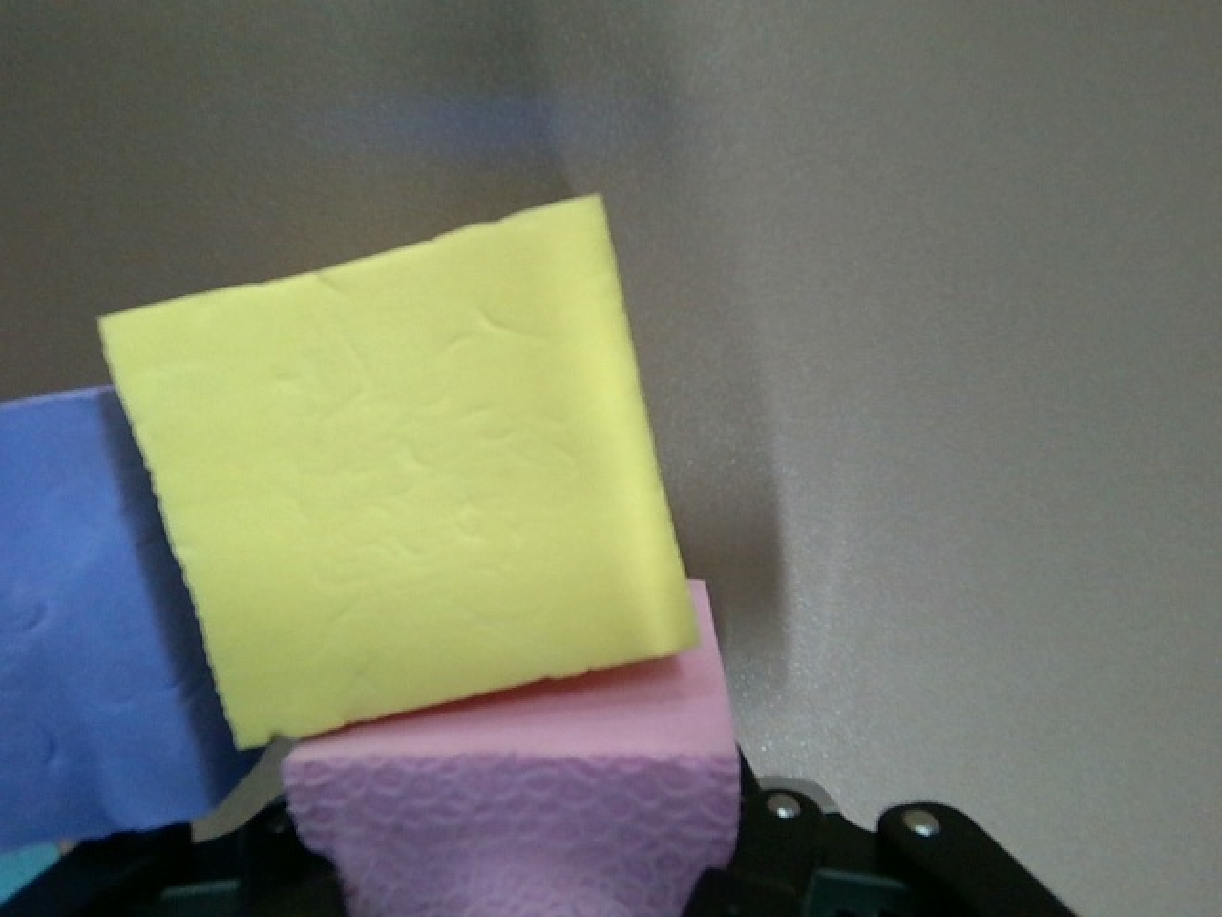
Going to the blue-purple block at pixel x=117, y=744 after the yellow block at pixel x=396, y=444, would the gripper head right or left? Answer: left
Which side edge of the image, left or right, would the yellow block at pixel x=396, y=444 reach first if pushed sideways along the shortest route out? Answer: left
If the blue-purple block at pixel x=117, y=744 should be pushed away from the pale pink block at pixel x=575, y=797, do the fingers go on its left or right side in the camera image? Answer: right
Compared with the yellow block at pixel x=396, y=444, does the blue-purple block at pixel x=117, y=744 have more room between it and the photo's top edge? Answer: yes
